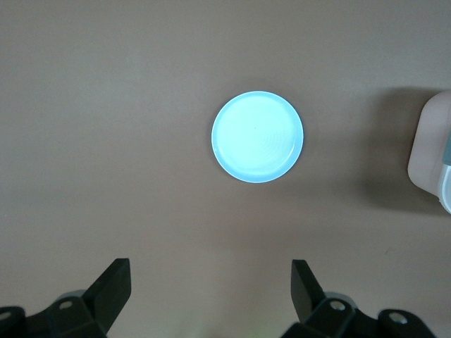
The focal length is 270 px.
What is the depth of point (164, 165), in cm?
59.6
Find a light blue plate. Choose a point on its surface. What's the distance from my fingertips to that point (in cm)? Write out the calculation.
Where the fingertips would meet: at (210, 275), depth: about 16.4 cm
Light blue plate: at (257, 133), depth: about 56.8 cm
Forward = object depth - fingertip depth = 56.8 - 16.4 = 40.4 cm
Right of the fingertips: about 7.2 cm
Down from the fingertips: about -14.3 cm
Total distance = sqrt(forward^2 + right^2 + down^2) = sqrt(40.4^2 + 7.2^2 + (-14.3)^2) = 43.5 cm
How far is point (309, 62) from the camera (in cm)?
54.1
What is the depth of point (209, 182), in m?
0.60
